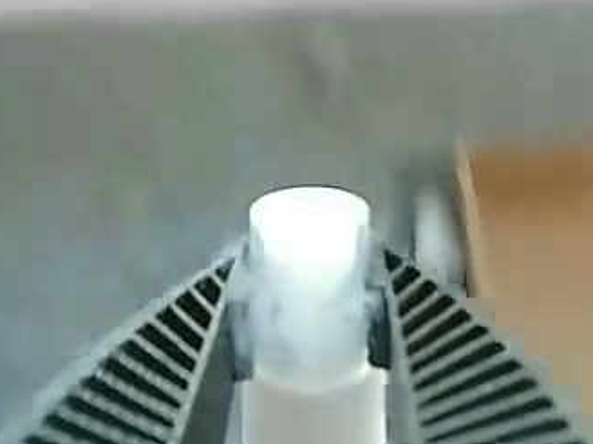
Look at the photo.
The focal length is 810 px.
Which one is more in the foreground, point (266, 183) or point (208, 9)? Reply in plain English.
=> The nearer one is point (266, 183).
What depth would a depth sensor at the camera report for point (112, 316)? Roughly is fine. Reply in plain English.
=> The depth is 396 mm.
What is the distance between the camera and point (47, 383)? Roughly is fine. Reply in plain English.
=> That's 380 mm.
how far away is point (187, 257) from the camera in this shot
Roughly is fine. Reply in plain English.
=> 412 mm, roughly.
Between point (112, 316) and point (187, 257), what's the distance? Roughly is fine. Reply in plain English.
=> 46 mm or so.
Next, the distance between point (208, 9) and point (47, 383). Roughly is fine. Reply in plain English.
=> Straight line: 255 mm.
